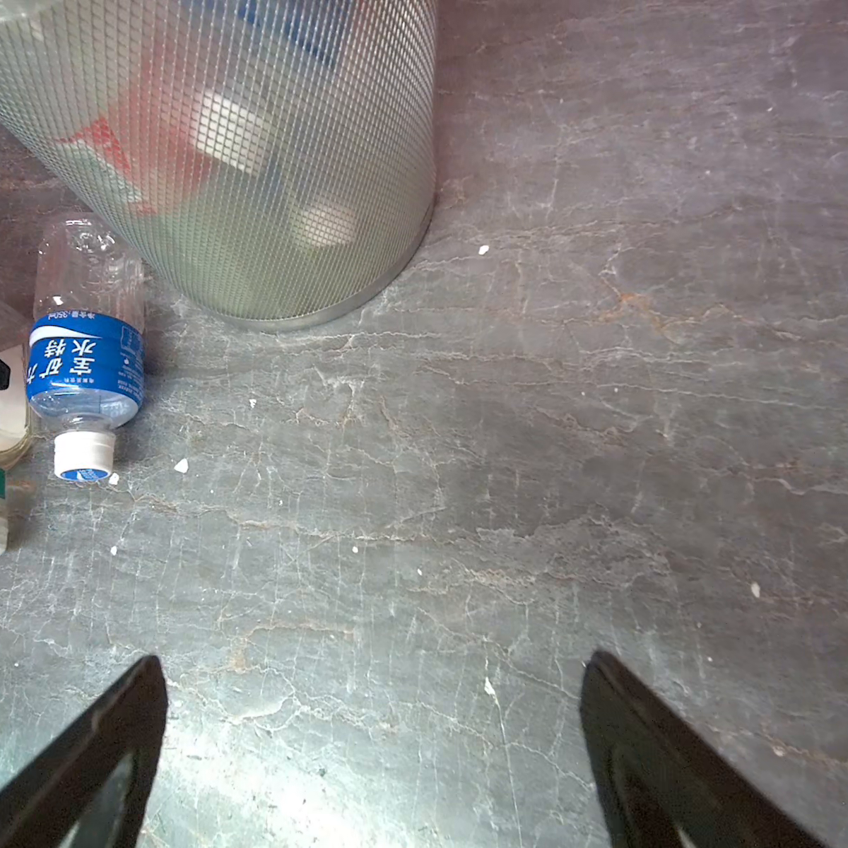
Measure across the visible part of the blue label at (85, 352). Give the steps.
Physical span ≈ 4.6 cm
Opposite edges: (84, 388), (88, 311)
Apparent span = √((88 - 84)² + (388 - 311)²) = 77 px
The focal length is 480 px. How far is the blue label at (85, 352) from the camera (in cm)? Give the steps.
Depth = focal length × physical span / apparent span = 480 × 4.6 / 77 = 28.7 cm
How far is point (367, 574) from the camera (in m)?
0.271
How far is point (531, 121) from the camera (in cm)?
34.9
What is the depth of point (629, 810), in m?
0.080
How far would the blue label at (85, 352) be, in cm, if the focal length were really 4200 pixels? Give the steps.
Depth = focal length × physical span / apparent span = 4200 × 4.6 / 77 = 250.9 cm
